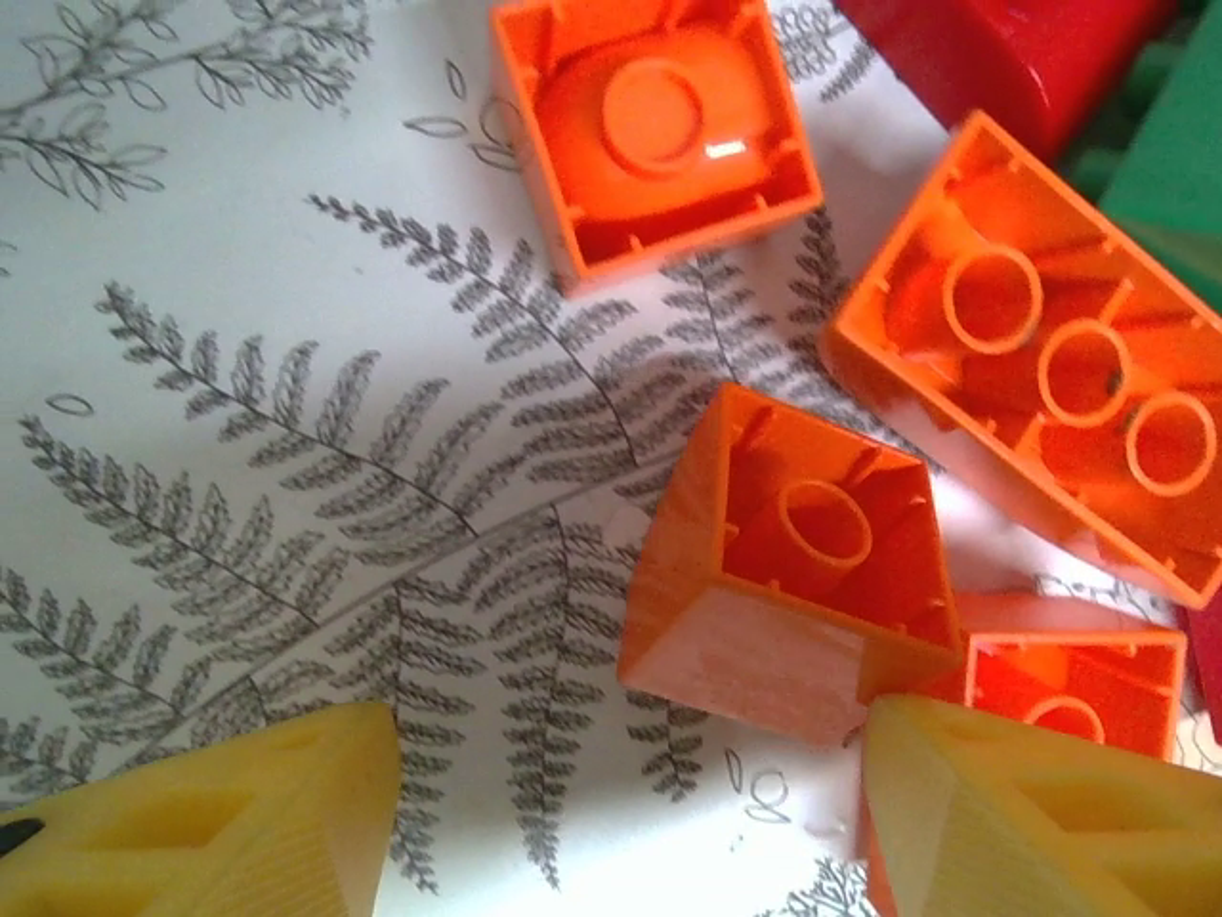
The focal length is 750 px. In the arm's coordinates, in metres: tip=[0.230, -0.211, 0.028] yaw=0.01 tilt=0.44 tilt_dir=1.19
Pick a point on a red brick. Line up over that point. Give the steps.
Red brick: at (1012, 58)
Where the gripper would land: (612, 691)
Gap right in the image ≈ 0.049 m
Gap up in the image ≈ 0.084 m
Image right, in the arm's axes = (cos(yaw), sin(yaw)) = (cos(0.01), sin(0.01)) = (1.000, 0.010)
Image up, in the arm's axes = (-sin(yaw), cos(yaw)) = (-0.010, 1.000)
Move = gap right × image right + gap up × image up = 0.049 × (1.000, 0.010) + 0.084 × (-0.010, 1.000) = (0.048, 0.084) m
New position = tip + move = (0.230, -0.211) + (0.048, 0.084) = (0.278, -0.127) m
Distance to move = √(0.048² + 0.084²) = 0.097 m
Lined up before the move (within 0.02 m)? 0.097 ≥ 0.02, so no
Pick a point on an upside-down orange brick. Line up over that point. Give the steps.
Upside-down orange brick: at (802, 554)
Where the gripper would land: (612, 691)
Gap right in the image ≈ 0.018 m
Gap up in the image ≈ 0.024 m
Image right, in the arm's axes = (cos(yaw), sin(yaw)) = (cos(0.01), sin(0.01)) = (1.000, 0.010)
Image up, in the arm's axes = (-sin(yaw), cos(yaw)) = (-0.010, 1.000)
Move = gap right × image right + gap up × image up = 0.018 × (1.000, 0.010) + 0.024 × (-0.010, 1.000) = (0.018, 0.024) m
New position = tip + move = (0.230, -0.211) + (0.018, 0.024) = (0.248, -0.187) m
Distance to move = √(0.018² + 0.024²) = 0.030 m
Lined up before the move (within 0.02 m)? 0.030 ≥ 0.02, so no
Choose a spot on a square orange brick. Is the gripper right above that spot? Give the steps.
Square orange brick: at (650, 115)
Where the gripper would land: (612, 691)
Gap right in the image ≈ 0.003 m
Gap up in the image ≈ 0.075 m
Image right, in the arm's axes = (cos(yaw), sin(yaw)) = (cos(0.01), sin(0.01)) = (1.000, 0.010)
Image up, in the arm's axes = (-sin(yaw), cos(yaw)) = (-0.010, 1.000)
Move = gap right × image right + gap up × image up = 0.003 × (1.000, 0.010) + 0.075 × (-0.010, 1.000) = (0.002, 0.075) m
New position = tip + move = (0.230, -0.211) + (0.002, 0.075) = (0.232, -0.136) m
Distance to move = √(0.002² + 0.075²) = 0.075 m
Lined up (within 0.02 m)? 0.075 ≥ 0.02, so no
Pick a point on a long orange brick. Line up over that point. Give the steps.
Long orange brick: at (1051, 383)
Where the gripper would land: (612, 691)
Gap right in the image ≈ 0.058 m
Gap up in the image ≈ 0.043 m
Image right, in the arm's axes = (cos(yaw), sin(yaw)) = (cos(0.01), sin(0.01)) = (1.000, 0.010)
Image up, in the arm's axes = (-sin(yaw), cos(yaw)) = (-0.010, 1.000)
Move = gap right × image right + gap up × image up = 0.058 × (1.000, 0.010) + 0.043 × (-0.010, 1.000) = (0.058, 0.044) m
New position = tip + move = (0.230, -0.211) + (0.058, 0.044) = (0.288, -0.167) m
Distance to move = √(0.058² + 0.044²) = 0.073 m
Lined up before the move (within 0.02 m)? 0.073 ≥ 0.02, so no
